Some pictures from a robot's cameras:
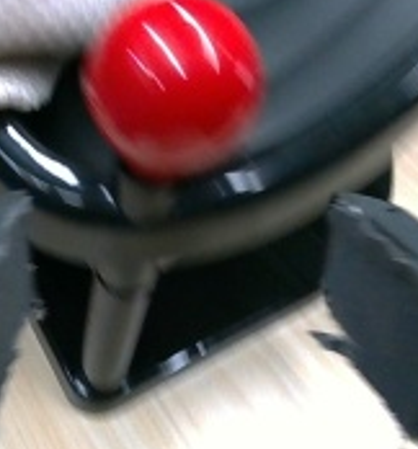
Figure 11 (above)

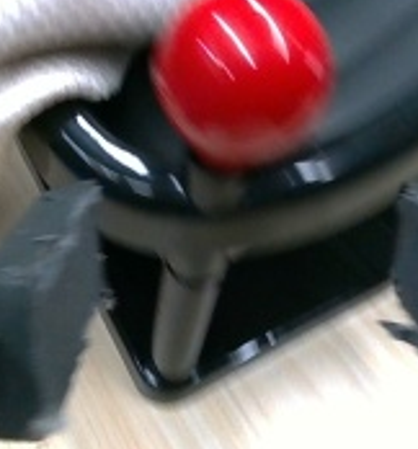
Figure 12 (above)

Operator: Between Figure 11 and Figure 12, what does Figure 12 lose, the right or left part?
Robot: Right.
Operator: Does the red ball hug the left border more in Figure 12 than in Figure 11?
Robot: No.
